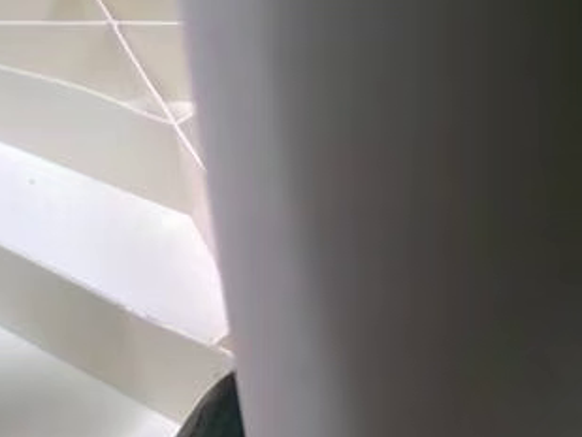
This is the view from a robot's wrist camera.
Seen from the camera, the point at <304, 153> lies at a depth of 1.9 in.
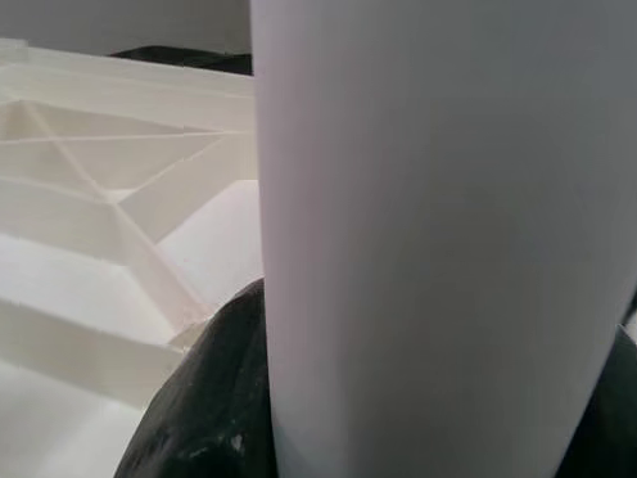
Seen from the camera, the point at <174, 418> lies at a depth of 2.3 in.
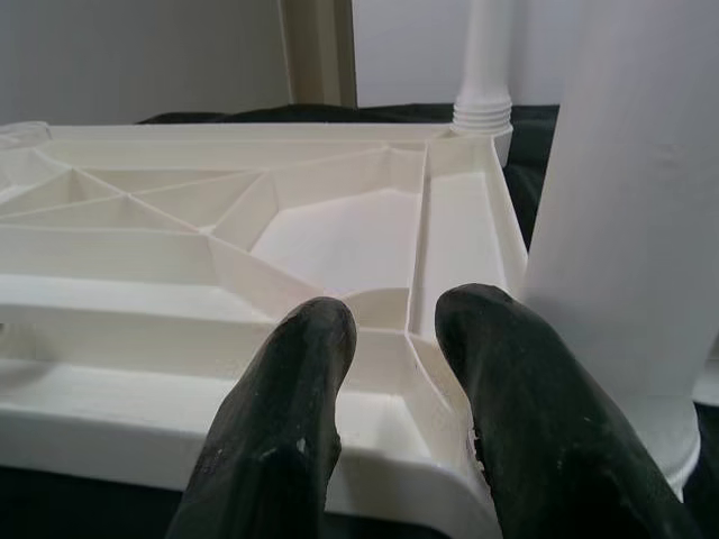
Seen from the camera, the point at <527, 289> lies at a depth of 4.3 in.
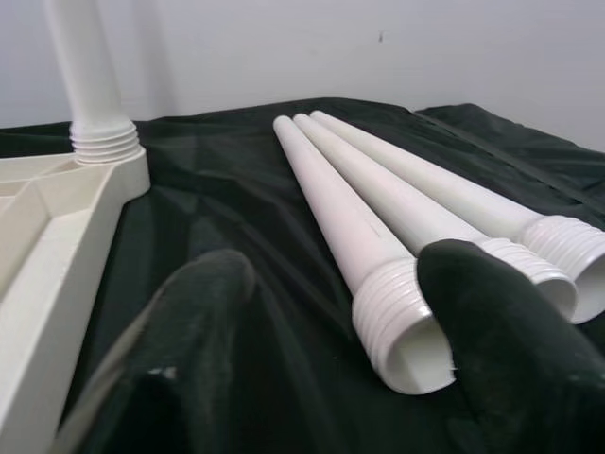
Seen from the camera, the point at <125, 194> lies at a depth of 12.6 in.
